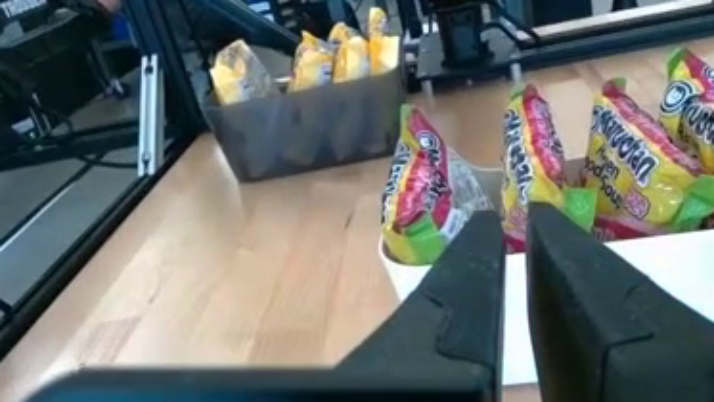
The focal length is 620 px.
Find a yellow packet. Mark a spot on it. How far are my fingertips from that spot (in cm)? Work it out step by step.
Where the fingertips would meet: at (498, 245), depth ~ 10.9 cm
Yellow packet: at (242, 81), depth ~ 58.2 cm
Forward = object depth - fingertip depth = 58.2 - 10.9 = 47.3 cm
Right of the fingertips ~ -19.5 cm
Down from the fingertips ~ -7.3 cm
Distance = sqrt(forward**2 + right**2 + down**2) = sqrt(47.3**2 + (-19.5)**2 + (-7.3)**2) = 51.7 cm
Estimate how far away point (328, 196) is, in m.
0.549
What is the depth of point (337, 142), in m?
0.596
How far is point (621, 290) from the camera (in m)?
0.074
